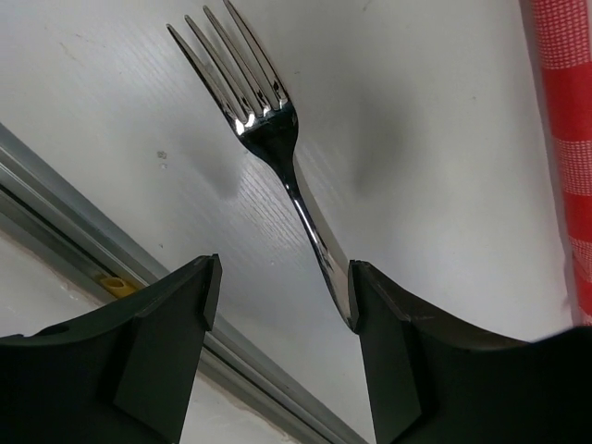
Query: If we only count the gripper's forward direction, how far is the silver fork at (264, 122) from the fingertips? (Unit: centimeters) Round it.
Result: 4
